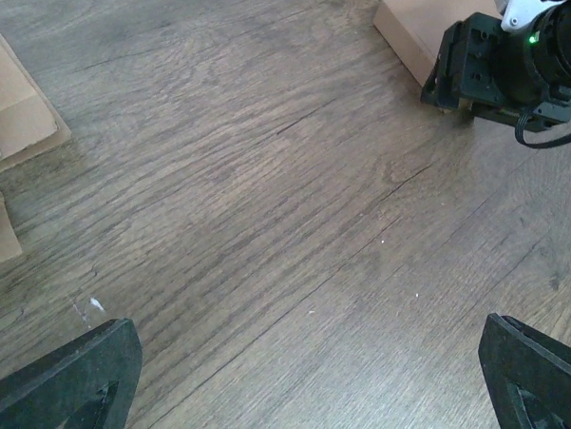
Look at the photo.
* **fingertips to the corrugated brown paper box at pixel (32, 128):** 26.8 centimetres
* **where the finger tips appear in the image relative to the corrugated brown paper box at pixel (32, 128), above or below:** below
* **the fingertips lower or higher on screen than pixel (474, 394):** higher
